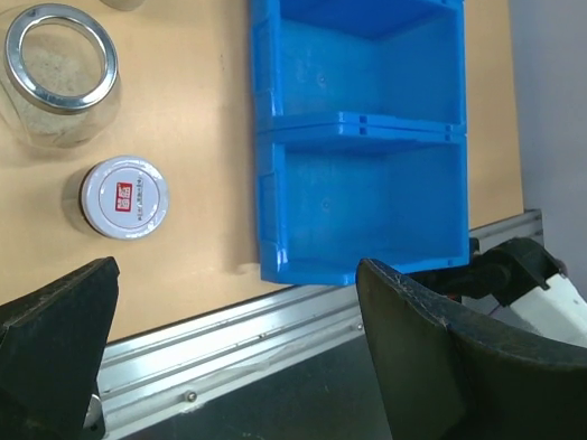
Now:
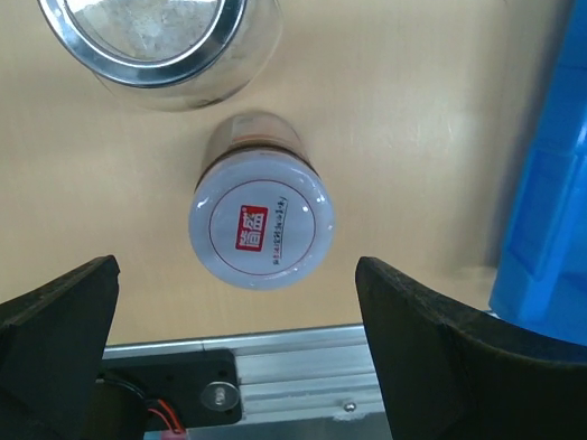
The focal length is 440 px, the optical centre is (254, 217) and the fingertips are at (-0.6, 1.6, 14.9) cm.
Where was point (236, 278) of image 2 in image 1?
[118, 232]
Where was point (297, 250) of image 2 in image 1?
[151, 209]
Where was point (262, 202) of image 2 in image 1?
[128, 180]
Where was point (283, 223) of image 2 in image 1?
[141, 193]
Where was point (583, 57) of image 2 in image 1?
[263, 126]
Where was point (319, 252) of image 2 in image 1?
[163, 210]
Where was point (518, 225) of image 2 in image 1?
[262, 221]
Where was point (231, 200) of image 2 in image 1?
[110, 180]
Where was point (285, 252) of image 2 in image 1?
[144, 211]
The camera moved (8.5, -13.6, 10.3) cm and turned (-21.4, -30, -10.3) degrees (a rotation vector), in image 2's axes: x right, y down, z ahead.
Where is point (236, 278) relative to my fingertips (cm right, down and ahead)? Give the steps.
Same point in image 1: (118, 232)
Lens distortion: small
With the camera's turn undone = (118, 232) rotated by (21.4, 30, 10.3) degrees = (370, 55)
Shift in y = 55 - 278 = -223 px
Pixels from centre = 55 - 217 = -162 px
Depth = (focal length * move down - pixels from centre * move ahead) / shift = (440 * (-13.6) - (-162) * 10.3) / (-223) = (-5984 - (-1668.6)) / (-223) = -4315.4 / (-223) = 19.4 cm
Right of the camera = (x - centre x) * depth / focal length = (236 - 254) * 19.4 / 440 = -0.8 cm
Down from the camera = (y - centre y) * depth / focal length = (278 - 217) * 19.4 / 440 = 2.7 cm
Offset = (right, down, depth) - fingertips = (-0.8, 2.7, 19.4) - (-0.6, 1.6, 14.9) = (-0.2, 1.1, 4.5) cm
Is that point where the fingertips would close? no
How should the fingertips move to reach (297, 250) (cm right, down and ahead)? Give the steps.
Same point in image 1: (151, 209)
Lens distortion: small
With the camera's turn undone = (151, 209) rotated by (21.4, 30, 10.3) degrees = (410, 32)
Shift in y = 32 - 250 = -218 px
Pixels from centre = 32 - 217 = -185 px
Depth = (focal length * move down - pixels from centre * move ahead) / shift = (440 * (-13.6) - (-185) * 10.3) / (-218) = (-5984 - (-1905.5)) / (-218) = -4078.5 / (-218) = 18.7 cm
Right of the camera = (x - centre x) * depth / focal length = (297 - 254) * 18.7 / 440 = 1.8 cm
Down from the camera = (y - centre y) * depth / focal length = (250 - 217) * 18.7 / 440 = 1.4 cm
Offset = (right, down, depth) - fingertips = (1.8, 1.4, 18.7) - (-0.6, 1.6, 14.9) = (2.4, -0.2, 3.8) cm
Is that point where the fingertips would close? no
